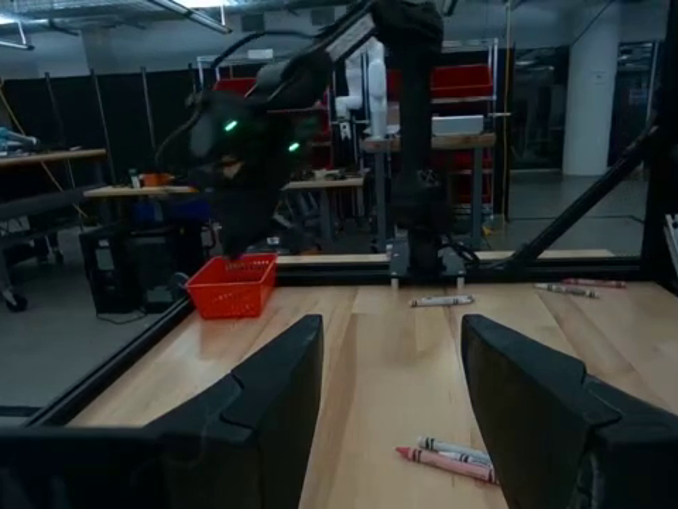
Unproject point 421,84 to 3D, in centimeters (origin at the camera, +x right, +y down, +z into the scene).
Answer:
(12.6, -25.7, 68.8)

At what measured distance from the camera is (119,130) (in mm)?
3705

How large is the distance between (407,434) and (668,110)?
0.608m

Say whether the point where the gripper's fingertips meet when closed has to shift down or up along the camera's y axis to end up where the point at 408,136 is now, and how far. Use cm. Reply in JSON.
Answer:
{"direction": "up", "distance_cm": 20.3}

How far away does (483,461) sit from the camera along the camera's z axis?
353 mm

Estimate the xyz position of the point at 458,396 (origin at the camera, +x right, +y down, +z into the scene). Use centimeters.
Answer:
(11.9, 14.1, 44.7)

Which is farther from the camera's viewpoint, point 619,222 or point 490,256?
point 619,222

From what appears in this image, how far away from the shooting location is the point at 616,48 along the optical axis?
4.244 m

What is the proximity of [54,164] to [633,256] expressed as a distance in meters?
3.923

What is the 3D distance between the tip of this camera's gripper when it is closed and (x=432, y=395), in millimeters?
373

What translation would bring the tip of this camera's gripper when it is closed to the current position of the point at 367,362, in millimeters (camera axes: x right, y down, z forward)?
(18, 104, 417)

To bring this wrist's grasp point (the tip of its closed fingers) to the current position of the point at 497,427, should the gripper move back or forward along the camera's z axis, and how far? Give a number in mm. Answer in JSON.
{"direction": "back", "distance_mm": 24}

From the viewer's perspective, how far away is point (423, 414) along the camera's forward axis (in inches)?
16.70

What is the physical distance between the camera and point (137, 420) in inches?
17.78

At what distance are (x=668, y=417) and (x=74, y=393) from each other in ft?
1.776

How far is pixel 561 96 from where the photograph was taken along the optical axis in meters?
4.361

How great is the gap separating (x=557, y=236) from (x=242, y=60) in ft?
10.995

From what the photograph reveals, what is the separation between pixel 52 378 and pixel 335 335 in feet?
6.846

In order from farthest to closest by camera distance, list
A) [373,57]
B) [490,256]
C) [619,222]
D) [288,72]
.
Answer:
1. [619,222]
2. [373,57]
3. [490,256]
4. [288,72]

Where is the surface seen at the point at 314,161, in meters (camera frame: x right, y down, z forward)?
(-0.167, -0.639, 3.185)

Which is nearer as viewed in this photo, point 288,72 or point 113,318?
point 288,72

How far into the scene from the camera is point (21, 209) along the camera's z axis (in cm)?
306.9

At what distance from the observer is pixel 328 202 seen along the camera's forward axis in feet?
9.340

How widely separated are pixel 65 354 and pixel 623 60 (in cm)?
512.8

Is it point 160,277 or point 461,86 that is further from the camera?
point 461,86

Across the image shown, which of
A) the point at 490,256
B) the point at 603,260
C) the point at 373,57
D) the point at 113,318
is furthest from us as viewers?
the point at 113,318

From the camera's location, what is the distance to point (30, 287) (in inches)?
134.76
